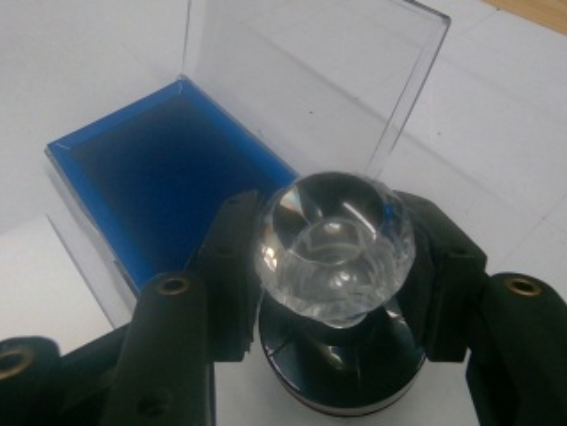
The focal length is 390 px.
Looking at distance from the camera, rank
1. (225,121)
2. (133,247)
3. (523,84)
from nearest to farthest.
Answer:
(133,247)
(225,121)
(523,84)

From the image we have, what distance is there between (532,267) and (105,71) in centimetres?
27.6

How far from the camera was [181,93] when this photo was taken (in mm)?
221

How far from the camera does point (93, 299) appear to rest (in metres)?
0.17

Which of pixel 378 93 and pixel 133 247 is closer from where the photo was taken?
pixel 133 247

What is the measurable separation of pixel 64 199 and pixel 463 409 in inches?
7.98

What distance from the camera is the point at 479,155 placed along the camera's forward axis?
0.20 m

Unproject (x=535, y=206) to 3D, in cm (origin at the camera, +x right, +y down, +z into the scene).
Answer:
(12.2, -0.3, 18.2)

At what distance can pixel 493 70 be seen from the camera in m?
0.24

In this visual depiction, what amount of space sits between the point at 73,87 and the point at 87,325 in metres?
0.17

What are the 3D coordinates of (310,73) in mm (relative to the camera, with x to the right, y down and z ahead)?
(18, -91, 251)

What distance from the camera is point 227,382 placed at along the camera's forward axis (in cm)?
14.4

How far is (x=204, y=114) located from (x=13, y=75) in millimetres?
157

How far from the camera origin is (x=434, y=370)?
14.2 centimetres

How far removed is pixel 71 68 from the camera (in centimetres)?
26.6

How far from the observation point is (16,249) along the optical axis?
18.4 cm

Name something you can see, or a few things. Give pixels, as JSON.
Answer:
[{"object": "clear faceted knob", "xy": [335, 242]}]

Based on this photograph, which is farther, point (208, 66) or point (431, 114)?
point (208, 66)
